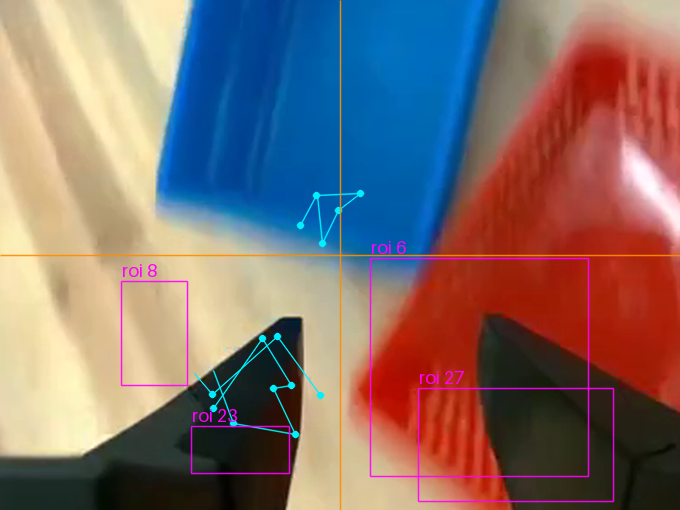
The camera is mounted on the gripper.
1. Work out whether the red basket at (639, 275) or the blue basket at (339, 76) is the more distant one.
The blue basket
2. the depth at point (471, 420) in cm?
24.0 centimeters
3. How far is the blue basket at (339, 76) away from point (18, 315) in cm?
29.1 centimeters
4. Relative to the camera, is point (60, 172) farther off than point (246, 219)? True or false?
True
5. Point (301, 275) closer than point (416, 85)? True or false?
False
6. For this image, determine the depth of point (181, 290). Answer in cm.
35.1 centimeters
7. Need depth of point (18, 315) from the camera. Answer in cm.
41.1 centimeters
